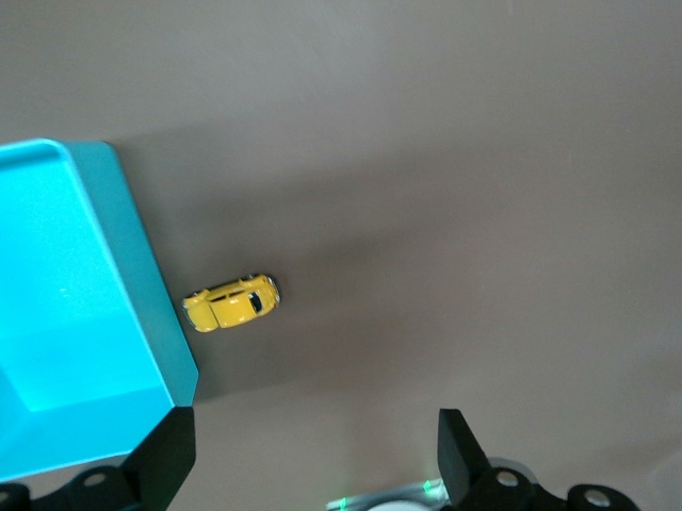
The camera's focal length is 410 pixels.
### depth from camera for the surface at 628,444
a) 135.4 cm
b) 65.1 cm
b) 65.1 cm

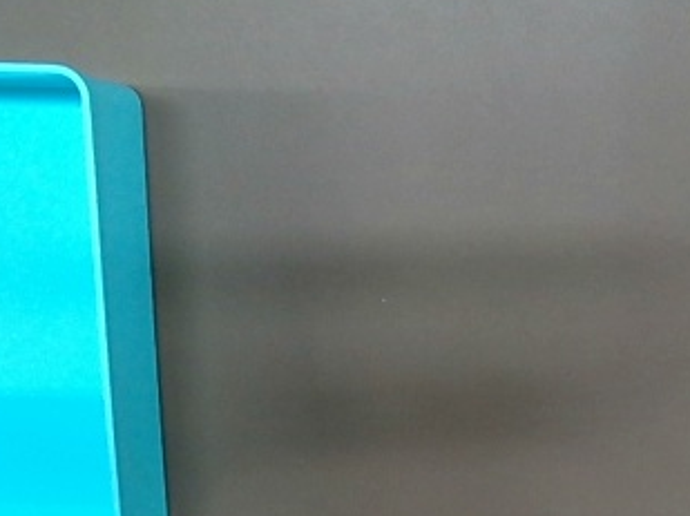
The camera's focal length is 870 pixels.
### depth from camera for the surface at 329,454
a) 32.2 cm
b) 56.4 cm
b) 56.4 cm

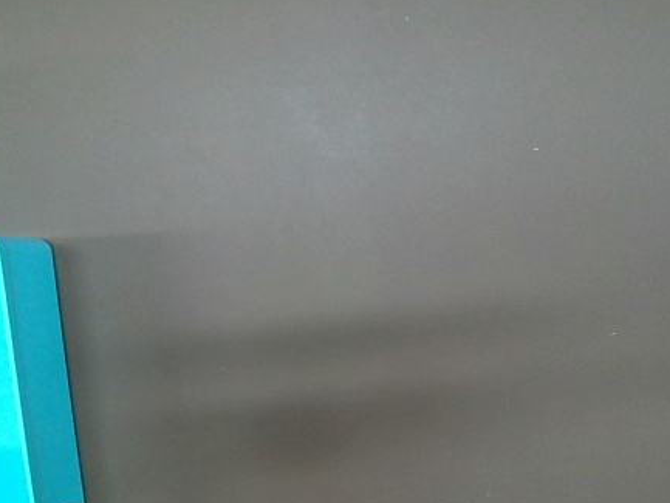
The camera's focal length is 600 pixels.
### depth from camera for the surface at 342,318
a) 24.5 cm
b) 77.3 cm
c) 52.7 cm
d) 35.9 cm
c) 52.7 cm

